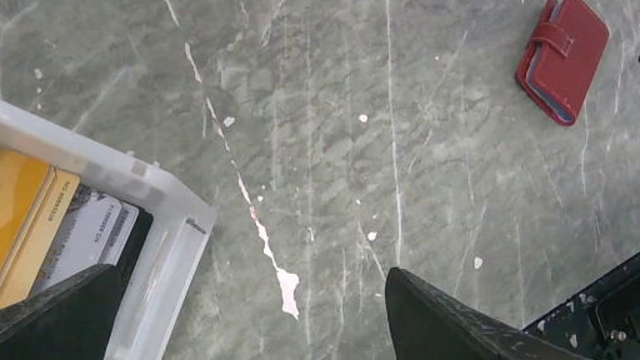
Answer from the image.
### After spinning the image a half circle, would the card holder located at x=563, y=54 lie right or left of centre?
left

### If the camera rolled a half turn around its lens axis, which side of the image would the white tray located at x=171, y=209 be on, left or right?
right

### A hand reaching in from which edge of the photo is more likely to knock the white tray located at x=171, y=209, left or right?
left

